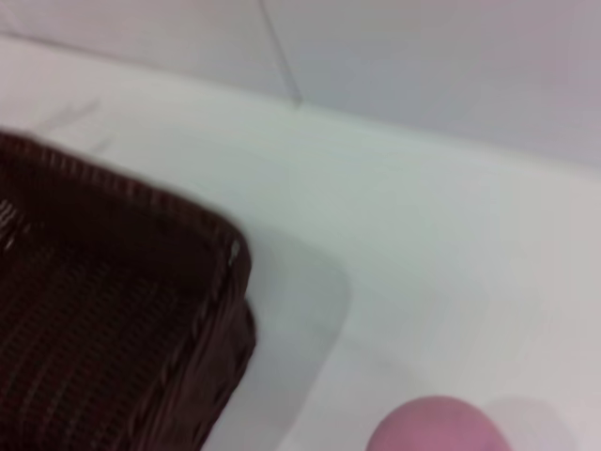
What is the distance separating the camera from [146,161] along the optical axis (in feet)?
1.706

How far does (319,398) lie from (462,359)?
0.314ft

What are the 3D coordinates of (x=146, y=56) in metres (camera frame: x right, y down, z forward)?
(-0.157, -0.166, 0.560)

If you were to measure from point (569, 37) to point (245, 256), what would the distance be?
213 mm

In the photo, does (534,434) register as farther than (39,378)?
No

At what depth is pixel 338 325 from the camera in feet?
1.304

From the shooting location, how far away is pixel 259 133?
506 millimetres

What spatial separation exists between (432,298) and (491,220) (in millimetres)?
72

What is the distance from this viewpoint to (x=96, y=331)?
0.407 m

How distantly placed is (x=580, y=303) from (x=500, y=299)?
4.7 centimetres

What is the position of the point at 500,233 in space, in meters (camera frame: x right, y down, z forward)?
(0.135, 0.005, 0.400)

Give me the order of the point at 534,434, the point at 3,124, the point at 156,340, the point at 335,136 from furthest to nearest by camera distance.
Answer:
the point at 3,124 > the point at 335,136 > the point at 156,340 > the point at 534,434

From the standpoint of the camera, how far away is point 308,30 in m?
0.412

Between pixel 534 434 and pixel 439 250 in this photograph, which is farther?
pixel 439 250

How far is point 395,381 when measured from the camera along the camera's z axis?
1.211 feet

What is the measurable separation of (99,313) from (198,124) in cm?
20.2

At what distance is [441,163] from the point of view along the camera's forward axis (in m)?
0.441

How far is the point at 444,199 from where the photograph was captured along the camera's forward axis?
425 mm

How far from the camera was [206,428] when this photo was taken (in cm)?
36.2

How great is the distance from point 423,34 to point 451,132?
0.096 metres

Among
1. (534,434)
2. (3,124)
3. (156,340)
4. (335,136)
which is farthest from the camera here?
(3,124)

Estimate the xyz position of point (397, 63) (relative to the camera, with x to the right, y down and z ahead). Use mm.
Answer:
(63, -114, 397)

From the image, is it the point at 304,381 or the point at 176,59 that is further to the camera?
the point at 176,59
